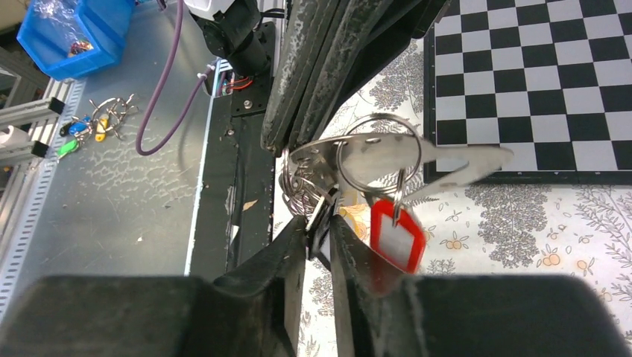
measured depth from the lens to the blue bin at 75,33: 659 millimeters
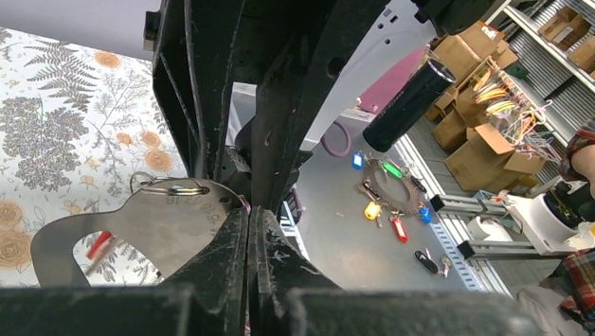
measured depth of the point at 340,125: 830 millimeters
